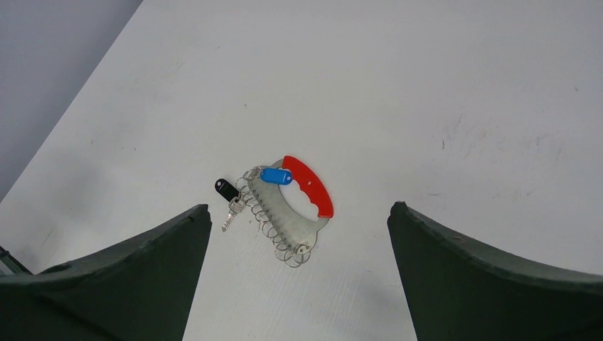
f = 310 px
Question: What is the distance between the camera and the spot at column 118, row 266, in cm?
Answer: Roughly 7.6 cm from the viewpoint.

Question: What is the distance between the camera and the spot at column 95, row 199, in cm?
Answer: I'd say 56.3 cm.

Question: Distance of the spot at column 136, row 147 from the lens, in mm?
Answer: Looks like 581 mm.

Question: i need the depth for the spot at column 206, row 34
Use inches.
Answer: Approximately 25.5 in.

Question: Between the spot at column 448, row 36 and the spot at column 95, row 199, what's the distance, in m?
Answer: Around 0.657 m, point to point.

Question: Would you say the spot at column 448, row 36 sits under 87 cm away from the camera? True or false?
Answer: True

